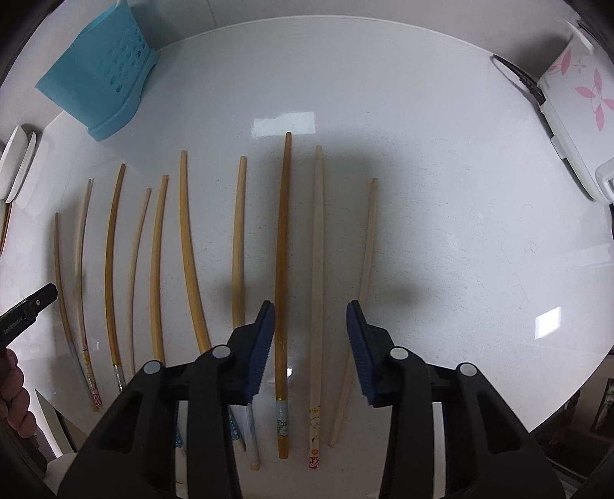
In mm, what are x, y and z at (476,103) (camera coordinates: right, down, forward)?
(181, -161, 175)

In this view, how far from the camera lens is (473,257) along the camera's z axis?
0.484 ft

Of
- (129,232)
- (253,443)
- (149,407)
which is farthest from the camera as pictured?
(129,232)

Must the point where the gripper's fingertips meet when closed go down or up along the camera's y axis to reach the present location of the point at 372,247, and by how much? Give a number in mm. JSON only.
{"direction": "up", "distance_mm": 38}

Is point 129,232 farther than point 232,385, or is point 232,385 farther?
point 129,232

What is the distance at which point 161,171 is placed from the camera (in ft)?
0.532

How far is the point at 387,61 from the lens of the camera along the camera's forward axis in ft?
0.600

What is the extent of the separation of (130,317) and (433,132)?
0.967ft

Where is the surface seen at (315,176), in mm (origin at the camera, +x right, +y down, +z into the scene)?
(2, -51, 158)

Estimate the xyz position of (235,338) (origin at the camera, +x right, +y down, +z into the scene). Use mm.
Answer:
(-30, 35, 85)

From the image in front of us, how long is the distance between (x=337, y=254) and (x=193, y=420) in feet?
0.401

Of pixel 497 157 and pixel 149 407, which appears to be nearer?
pixel 149 407

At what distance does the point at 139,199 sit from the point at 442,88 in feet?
1.024

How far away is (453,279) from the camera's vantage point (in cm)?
14.5

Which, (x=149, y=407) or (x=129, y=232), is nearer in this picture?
(x=149, y=407)

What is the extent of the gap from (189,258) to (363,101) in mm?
187

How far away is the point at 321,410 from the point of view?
13.1 centimetres

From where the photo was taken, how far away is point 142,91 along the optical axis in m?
0.185

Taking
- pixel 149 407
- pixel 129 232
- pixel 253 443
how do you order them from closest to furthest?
pixel 149 407 < pixel 253 443 < pixel 129 232

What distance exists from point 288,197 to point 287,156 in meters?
0.032

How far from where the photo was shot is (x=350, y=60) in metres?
0.182

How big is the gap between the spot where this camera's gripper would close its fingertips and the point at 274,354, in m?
0.040

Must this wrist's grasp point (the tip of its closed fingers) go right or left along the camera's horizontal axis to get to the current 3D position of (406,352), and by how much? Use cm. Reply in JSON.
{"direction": "right", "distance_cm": 3.2}

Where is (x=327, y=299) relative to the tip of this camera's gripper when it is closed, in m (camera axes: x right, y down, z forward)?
(0.008, -0.006, 0.015)

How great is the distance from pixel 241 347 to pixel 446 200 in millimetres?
166

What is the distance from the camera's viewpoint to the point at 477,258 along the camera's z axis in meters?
0.147

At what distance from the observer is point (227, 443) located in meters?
0.042
